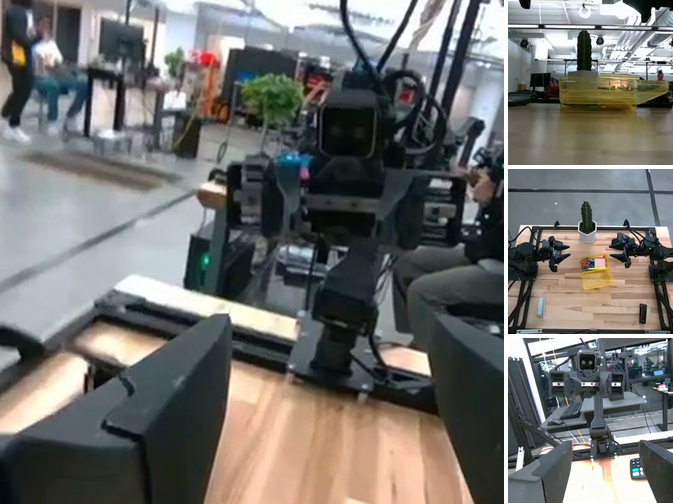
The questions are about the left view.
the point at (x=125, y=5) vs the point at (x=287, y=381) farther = The point at (x=125, y=5).
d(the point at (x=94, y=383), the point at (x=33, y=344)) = 11.4 cm.
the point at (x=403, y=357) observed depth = 78.0 cm.
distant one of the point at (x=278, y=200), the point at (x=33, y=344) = The point at (x=33, y=344).
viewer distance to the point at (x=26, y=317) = 240.0 cm.
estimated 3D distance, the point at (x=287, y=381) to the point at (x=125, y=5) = 501.0 cm.
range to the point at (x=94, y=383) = 59.0 cm.
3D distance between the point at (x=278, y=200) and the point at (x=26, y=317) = 231.3 cm.
